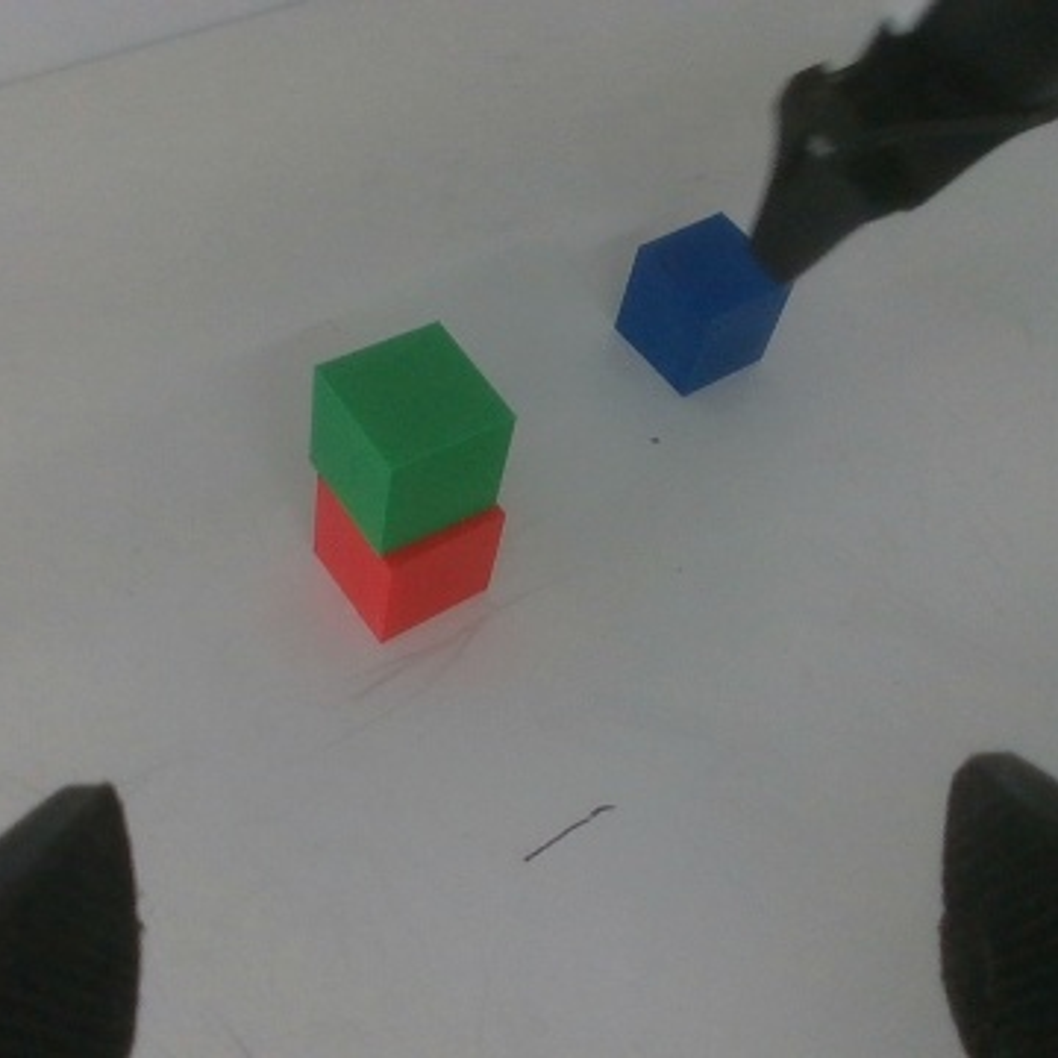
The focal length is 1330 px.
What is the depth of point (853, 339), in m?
0.653
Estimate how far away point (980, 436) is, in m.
0.619
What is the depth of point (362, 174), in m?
0.701
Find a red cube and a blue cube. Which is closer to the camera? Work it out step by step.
Red cube: at (404, 586), depth ≈ 49.4 cm
Blue cube: at (697, 318), depth ≈ 58.3 cm
Comparison: 49.4 < 58.3
Closer: red cube
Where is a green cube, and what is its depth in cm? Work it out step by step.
Position in the image: (409, 415)
Endpoints: (373, 345), (449, 523)
Size in the image = √((449 - 373)² + (523 - 345)²) = 194 px
Real size ≈ 6.9 cm
Depth = focal length × real size / size in the image = 1330 × 6.9 / 194 = 47.3 cm
